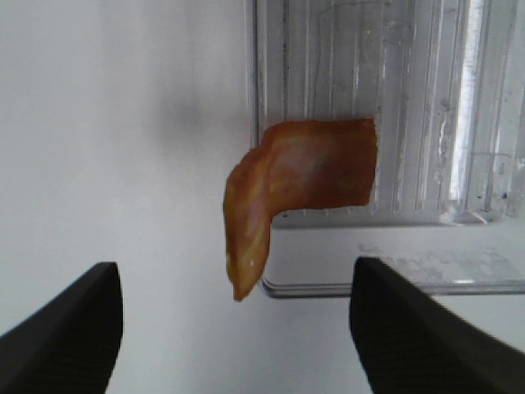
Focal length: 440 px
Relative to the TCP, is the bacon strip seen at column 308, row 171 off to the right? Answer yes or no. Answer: yes
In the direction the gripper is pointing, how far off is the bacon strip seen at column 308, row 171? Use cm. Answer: around 9.6 cm
